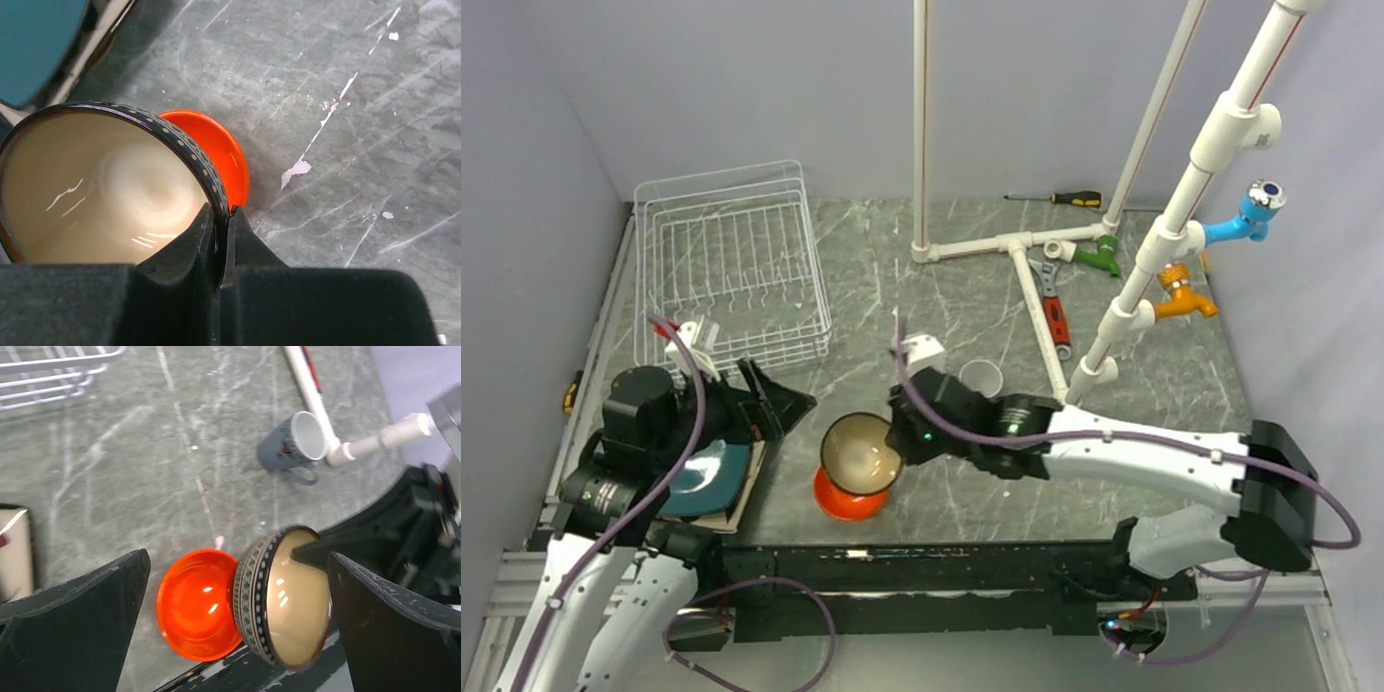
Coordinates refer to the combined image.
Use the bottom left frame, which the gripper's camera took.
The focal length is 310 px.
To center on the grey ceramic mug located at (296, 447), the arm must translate right.
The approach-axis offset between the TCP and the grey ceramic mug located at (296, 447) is 24.4 centimeters.
